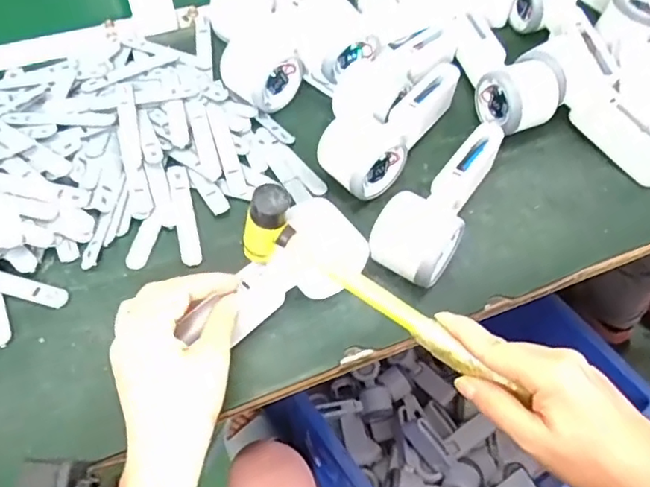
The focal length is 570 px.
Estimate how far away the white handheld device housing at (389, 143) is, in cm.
50.5
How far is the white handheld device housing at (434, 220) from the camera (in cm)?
46.5
